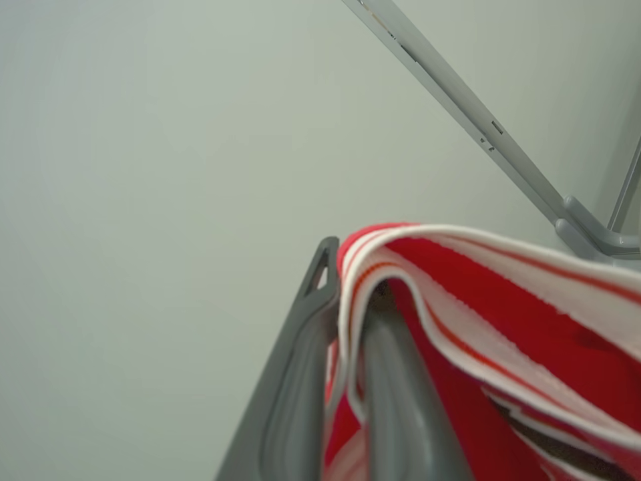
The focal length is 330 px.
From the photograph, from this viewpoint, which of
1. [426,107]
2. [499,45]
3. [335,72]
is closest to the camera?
[335,72]

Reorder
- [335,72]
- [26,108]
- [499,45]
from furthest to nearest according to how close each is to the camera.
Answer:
[499,45] > [335,72] > [26,108]

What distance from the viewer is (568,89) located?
0.671m

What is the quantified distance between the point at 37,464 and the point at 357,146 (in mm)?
558

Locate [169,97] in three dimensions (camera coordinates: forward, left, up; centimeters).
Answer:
(40.6, 18.9, 18.1)

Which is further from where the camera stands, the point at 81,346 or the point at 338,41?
the point at 338,41

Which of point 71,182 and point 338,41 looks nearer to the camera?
point 71,182

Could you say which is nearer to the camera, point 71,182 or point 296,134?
point 71,182

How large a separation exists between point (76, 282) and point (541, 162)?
805mm

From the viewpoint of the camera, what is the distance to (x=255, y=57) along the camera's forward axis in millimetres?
442

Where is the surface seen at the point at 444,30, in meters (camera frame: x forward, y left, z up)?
(0.574, -0.232, 0.393)

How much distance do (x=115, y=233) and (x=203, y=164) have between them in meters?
0.131

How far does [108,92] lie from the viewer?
38.3 cm

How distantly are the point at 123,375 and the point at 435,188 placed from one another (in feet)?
1.707

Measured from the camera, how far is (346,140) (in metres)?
0.493

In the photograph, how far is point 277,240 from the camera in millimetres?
453

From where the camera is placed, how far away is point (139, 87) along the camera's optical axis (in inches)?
15.51

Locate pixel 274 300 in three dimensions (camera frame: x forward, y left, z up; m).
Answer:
(0.450, 0.061, -0.082)

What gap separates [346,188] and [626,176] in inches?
28.98

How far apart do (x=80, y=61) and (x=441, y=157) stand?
0.531m

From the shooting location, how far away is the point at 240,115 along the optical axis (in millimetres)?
435

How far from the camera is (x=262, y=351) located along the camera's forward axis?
1.459 feet

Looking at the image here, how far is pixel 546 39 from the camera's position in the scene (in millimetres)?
658
